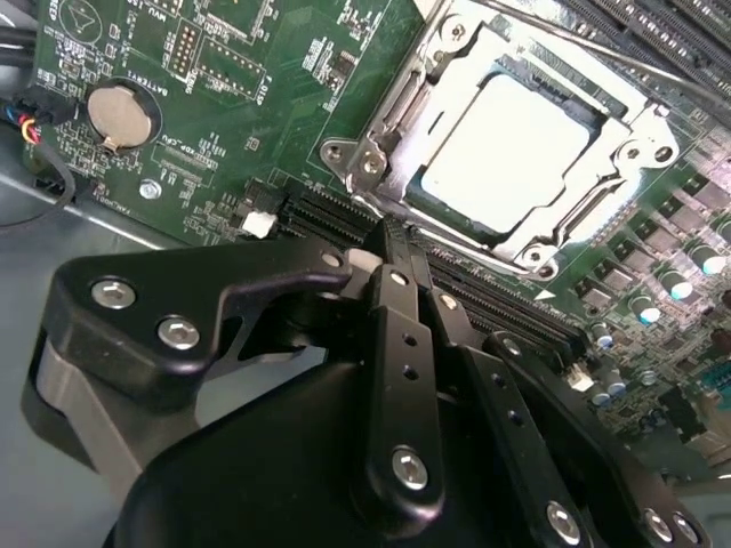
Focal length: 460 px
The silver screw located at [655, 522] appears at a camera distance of 7.7 cm.
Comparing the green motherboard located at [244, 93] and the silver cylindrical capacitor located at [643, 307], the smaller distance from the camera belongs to the green motherboard.
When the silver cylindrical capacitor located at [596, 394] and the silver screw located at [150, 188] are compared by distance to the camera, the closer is the silver screw.
